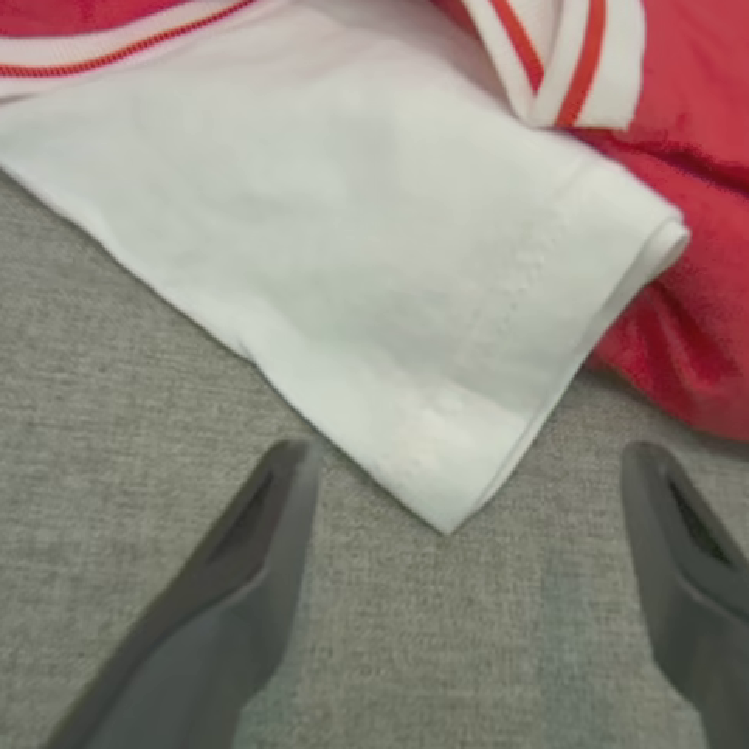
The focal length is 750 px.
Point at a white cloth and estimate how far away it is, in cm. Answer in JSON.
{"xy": [407, 245], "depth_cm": 12.5}
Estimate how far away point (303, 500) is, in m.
0.097
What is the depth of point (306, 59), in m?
0.136
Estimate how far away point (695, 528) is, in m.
0.087
